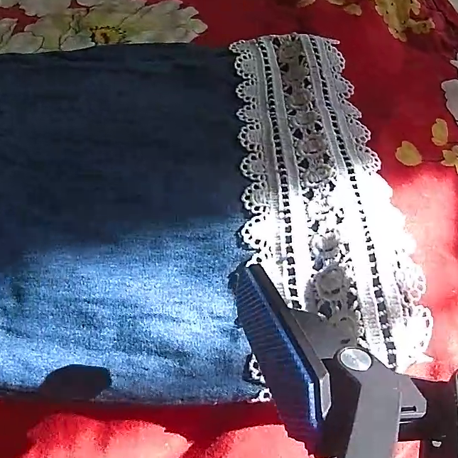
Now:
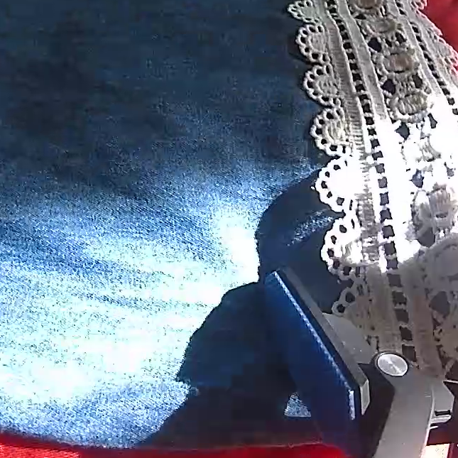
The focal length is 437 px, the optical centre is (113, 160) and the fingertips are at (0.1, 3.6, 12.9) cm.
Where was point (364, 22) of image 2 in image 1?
[293, 117]
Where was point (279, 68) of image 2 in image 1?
[225, 156]
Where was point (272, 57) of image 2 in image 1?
[220, 148]
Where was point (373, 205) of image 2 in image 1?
[281, 243]
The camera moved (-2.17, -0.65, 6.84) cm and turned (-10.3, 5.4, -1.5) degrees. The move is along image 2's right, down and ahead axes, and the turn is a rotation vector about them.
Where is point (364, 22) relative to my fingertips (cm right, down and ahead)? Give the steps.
Same point in image 1: (293, 117)
Lens distortion: too large to triangulate
Depth by eye ≈ 13.8 cm
Right of the camera ≈ 9.4 cm
Down from the camera ≈ -5.2 cm
Offset = (right, down, depth) − fingertips = (9.4, -5.2, 13.8) − (0.1, 3.6, 12.9) = (9.3, -8.8, 0.9) cm
If I closed now, would that point be between the fingertips? no
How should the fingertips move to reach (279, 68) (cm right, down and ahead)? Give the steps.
Same point in image 1: (225, 156)
Lens distortion: too large to triangulate
Depth by eye ≈ 13.8 cm
Right of the camera ≈ 5.6 cm
Down from the camera ≈ -3.1 cm
Offset = (right, down, depth) − fingertips = (5.6, -3.1, 13.8) − (0.1, 3.6, 12.9) = (5.5, -6.7, 0.9) cm
If I closed now, would that point be between the fingertips? no
